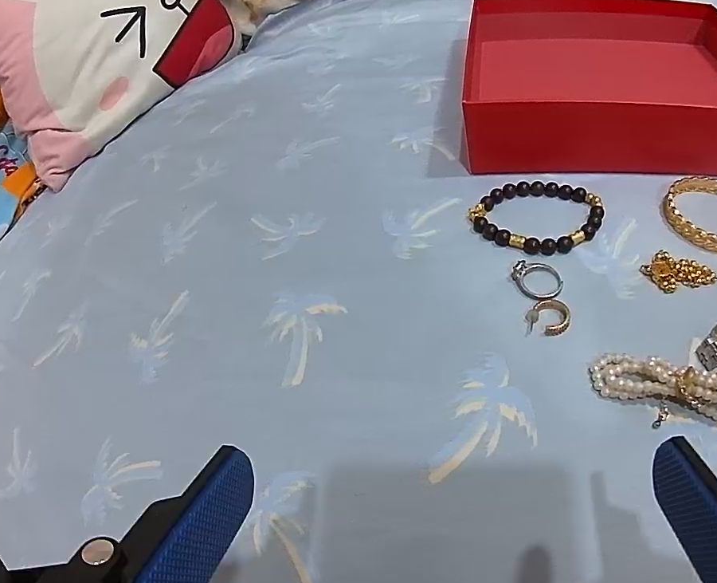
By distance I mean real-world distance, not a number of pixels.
distance from pixel (188,349) to pixel (585,221)	22.0 centimeters
depth to pixel (240,45)	66.2 centimeters
proximity winner pixel (188,349) vs pixel (476,539)	Pixel (476,539)
pixel (254,6) camera distance	63.1 centimeters
